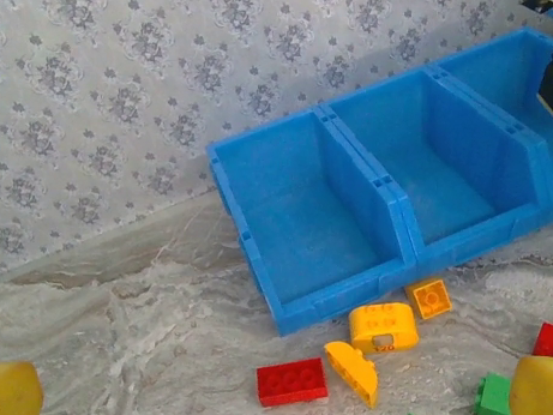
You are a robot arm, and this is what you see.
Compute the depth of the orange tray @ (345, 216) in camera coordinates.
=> No orange tray visible.
Camera distance of the spot at pixel (11, 317)?
=> 600 millimeters.
From where this photo was taken, how far away is the spot at pixel (187, 379)?
=> 487 millimeters.
Find a red brick. Give the pixel, then the depth in mm.
=> (293, 382), 442 millimeters
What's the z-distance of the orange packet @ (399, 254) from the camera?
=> Not found.
